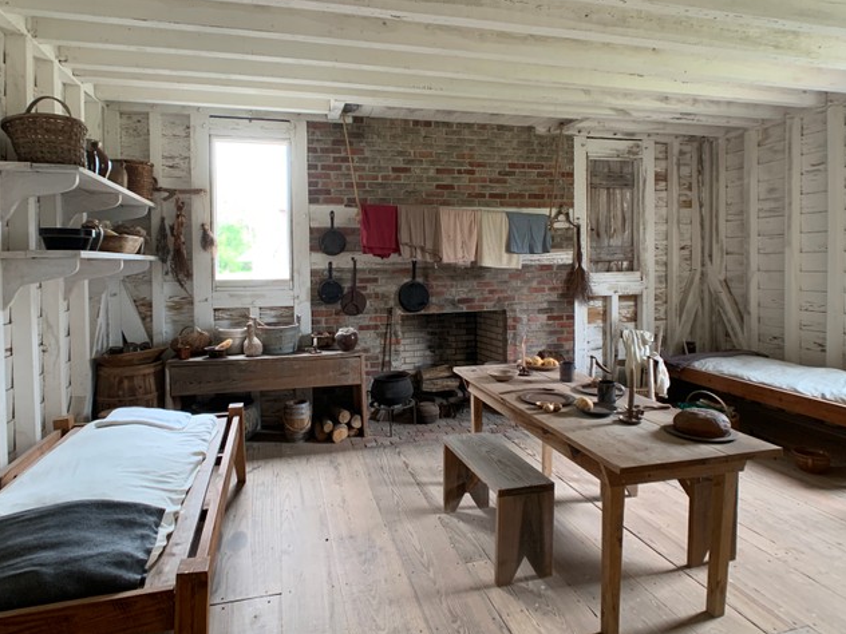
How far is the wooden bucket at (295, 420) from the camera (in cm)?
430.9
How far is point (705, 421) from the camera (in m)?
2.22
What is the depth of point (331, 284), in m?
4.67
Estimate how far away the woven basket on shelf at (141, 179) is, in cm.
377.5
